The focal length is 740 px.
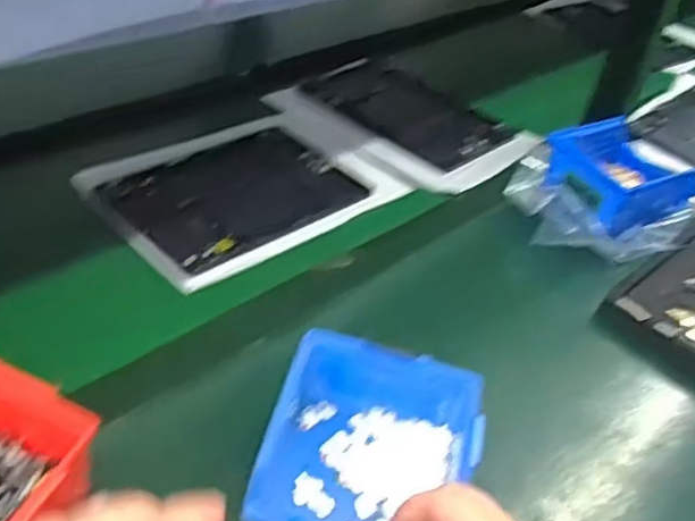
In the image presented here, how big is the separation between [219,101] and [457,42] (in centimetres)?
55.2

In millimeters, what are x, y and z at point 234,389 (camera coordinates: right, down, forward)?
(-86, 97, 554)

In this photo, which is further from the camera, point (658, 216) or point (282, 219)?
point (658, 216)

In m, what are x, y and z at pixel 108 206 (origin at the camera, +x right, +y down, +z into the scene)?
(-0.222, -0.051, 0.677)

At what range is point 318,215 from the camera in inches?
28.14

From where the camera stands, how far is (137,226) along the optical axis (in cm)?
66.0

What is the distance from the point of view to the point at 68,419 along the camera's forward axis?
0.423 metres

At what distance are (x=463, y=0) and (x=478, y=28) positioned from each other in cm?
71.3

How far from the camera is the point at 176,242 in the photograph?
0.651 metres

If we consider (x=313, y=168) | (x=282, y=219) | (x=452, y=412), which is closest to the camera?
(x=452, y=412)

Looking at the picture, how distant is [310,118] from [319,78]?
106 mm

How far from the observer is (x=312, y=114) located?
2.832 ft

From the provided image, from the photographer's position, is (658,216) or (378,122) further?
(378,122)

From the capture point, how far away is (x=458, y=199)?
2.507 feet

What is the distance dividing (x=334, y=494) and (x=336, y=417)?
0.062 m

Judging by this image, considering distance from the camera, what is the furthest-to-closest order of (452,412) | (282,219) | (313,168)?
(313,168) > (282,219) > (452,412)

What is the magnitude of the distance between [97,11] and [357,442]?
2.259 ft

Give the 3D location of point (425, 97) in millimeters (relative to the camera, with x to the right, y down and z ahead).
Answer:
(98, -210, 955)

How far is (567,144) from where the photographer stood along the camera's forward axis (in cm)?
74.1

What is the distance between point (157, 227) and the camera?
66.4 centimetres

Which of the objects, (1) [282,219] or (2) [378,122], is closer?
(1) [282,219]

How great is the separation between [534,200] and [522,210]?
0.015 meters

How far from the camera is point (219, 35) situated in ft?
4.291
